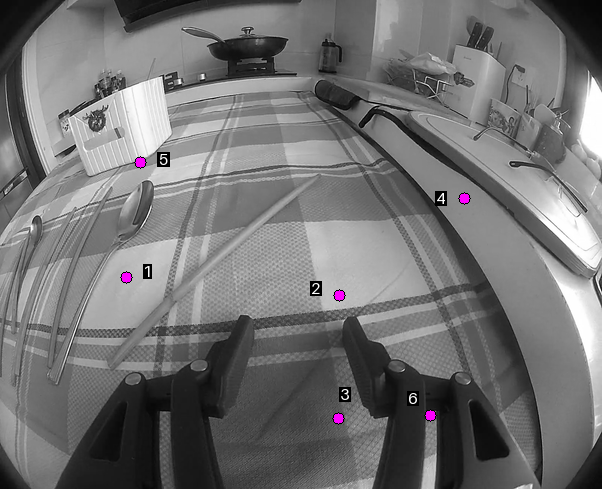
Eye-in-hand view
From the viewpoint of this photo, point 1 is 138mm away.
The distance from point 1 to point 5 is 238mm.
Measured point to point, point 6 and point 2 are 90mm apart.
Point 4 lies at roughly 138mm from the camera.
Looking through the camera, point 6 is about 85mm away.
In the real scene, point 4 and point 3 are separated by 170mm, point to point.
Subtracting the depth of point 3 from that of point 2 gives 46mm.
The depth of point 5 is 271mm.
